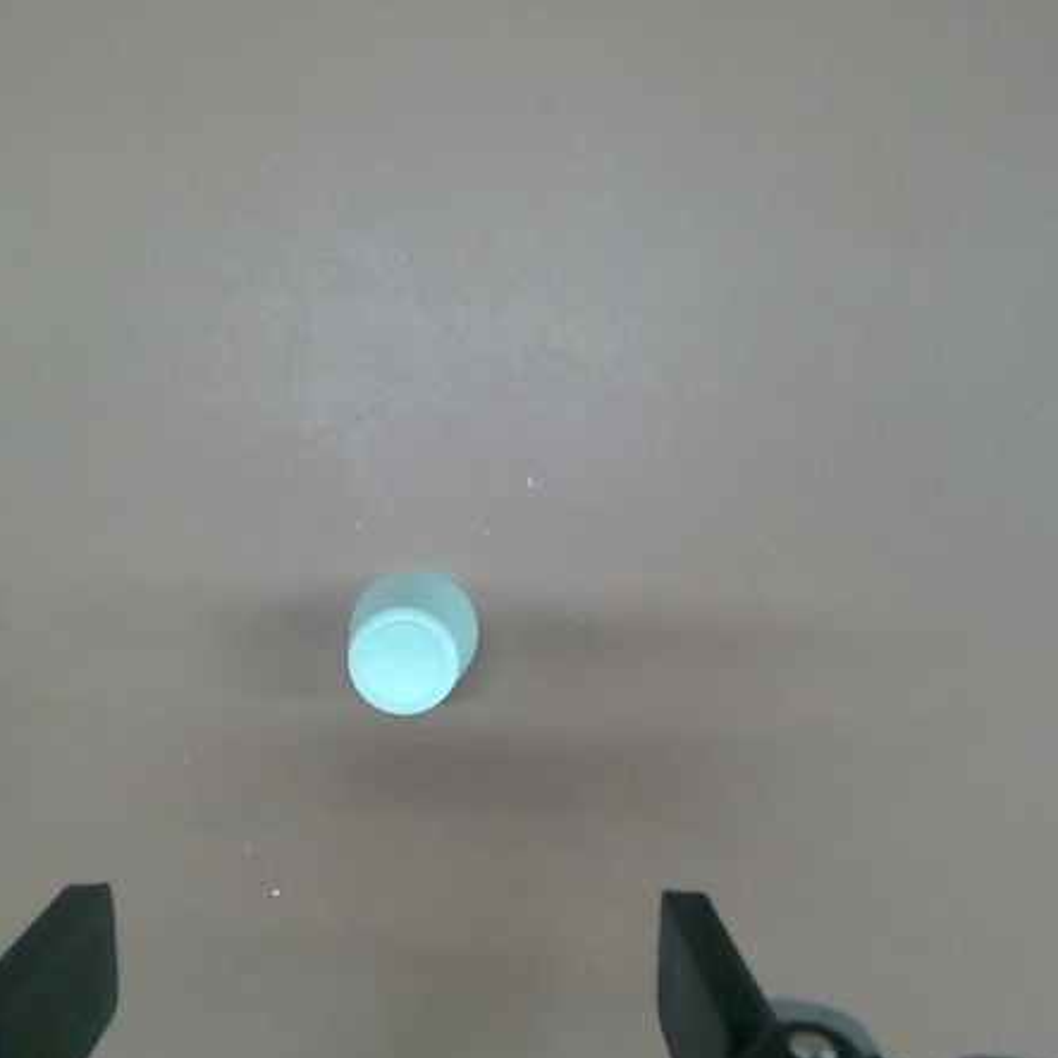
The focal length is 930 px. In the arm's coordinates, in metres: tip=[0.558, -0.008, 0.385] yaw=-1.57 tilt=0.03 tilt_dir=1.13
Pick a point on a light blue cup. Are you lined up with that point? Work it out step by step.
Light blue cup: pixel (411, 622)
Spot straight below the gripper: (447, 631)
Error right in the image: about -0.018 m
Error up in the image: about 0.005 m
Image right, in the arm's axes = (cos(yaw), sin(yaw)) = (cos(-1.57), sin(-1.57)) = (0.001, -1.000)
Image up, in the arm's axes = (-sin(yaw), cos(yaw)) = (1.000, 0.001)
Move = error right * image right + error up * image up = -0.018 * (0.001, -1.000) + 0.005 * (1.000, 0.001) = (0.005, 0.018) m
Target = tip + move = (0.558, -0.008) + (0.005, 0.018) = (0.563, 0.010) m
Distance to move = sqrt(0.005^2 + 0.018^2) = 0.019 m
Lined up (within 0.02 m)? 0.019 < 0.02, so yes
